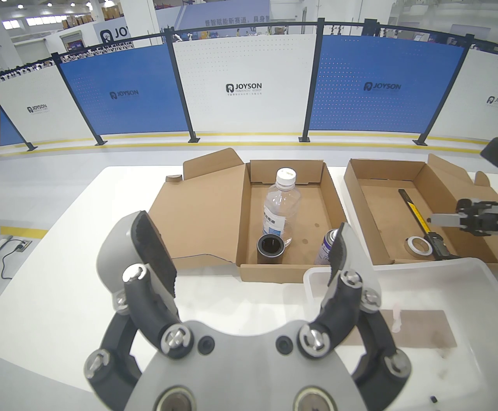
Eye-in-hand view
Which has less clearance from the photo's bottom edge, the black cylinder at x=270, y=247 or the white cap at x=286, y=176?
the black cylinder
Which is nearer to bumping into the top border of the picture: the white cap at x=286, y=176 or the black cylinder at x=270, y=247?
the white cap
